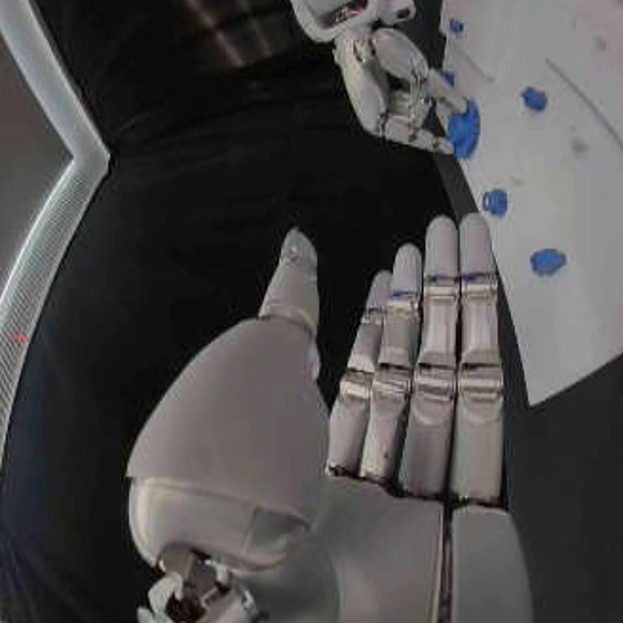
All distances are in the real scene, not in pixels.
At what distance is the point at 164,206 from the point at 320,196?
2.365 feet

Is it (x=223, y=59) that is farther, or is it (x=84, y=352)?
(x=223, y=59)

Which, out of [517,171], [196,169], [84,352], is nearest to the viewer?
[517,171]

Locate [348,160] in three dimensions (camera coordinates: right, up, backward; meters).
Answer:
(0.155, 0.504, -1.014)

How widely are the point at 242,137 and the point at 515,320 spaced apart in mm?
1320

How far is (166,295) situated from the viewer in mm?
859

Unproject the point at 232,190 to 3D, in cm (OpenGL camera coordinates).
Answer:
(-32.9, 40.9, -102.5)

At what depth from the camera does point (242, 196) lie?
1.001 m

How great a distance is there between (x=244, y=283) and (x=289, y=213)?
274mm

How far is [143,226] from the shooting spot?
102.2 cm

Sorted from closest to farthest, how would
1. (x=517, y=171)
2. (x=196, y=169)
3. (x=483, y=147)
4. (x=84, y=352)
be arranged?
(x=517, y=171) < (x=483, y=147) < (x=84, y=352) < (x=196, y=169)

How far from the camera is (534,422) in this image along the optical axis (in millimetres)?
185

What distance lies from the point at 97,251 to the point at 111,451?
2.642 feet

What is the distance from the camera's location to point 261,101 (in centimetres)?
129.4

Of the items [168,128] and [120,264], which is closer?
[120,264]

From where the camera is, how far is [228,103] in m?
1.320

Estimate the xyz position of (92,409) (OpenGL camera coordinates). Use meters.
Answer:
(-0.786, -0.273, -0.702)

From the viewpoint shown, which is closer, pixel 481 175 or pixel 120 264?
pixel 481 175

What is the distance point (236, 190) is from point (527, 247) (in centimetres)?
104.0

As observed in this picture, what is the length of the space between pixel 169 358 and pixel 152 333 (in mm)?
123

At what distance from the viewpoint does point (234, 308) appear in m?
0.806

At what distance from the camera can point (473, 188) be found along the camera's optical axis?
0.286 metres

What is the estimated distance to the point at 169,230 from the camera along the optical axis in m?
0.986
